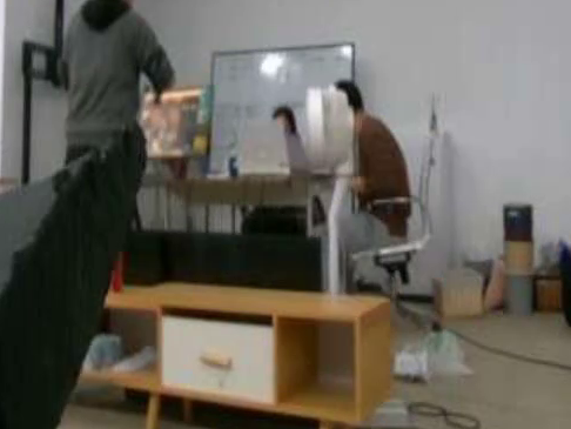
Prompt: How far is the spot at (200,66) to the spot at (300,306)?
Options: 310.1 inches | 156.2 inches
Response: 156.2 inches

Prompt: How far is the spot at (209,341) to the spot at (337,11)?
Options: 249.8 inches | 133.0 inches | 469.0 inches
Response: 133.0 inches

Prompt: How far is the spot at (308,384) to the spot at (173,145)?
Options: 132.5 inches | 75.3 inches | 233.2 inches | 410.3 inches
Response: 75.3 inches

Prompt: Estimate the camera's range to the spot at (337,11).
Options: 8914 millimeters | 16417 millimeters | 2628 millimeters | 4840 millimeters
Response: 4840 millimeters

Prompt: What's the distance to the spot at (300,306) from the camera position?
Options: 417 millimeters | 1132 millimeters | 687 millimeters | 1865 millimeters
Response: 1865 millimeters

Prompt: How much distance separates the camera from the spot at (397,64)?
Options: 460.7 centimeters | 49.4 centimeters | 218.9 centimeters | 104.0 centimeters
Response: 460.7 centimeters

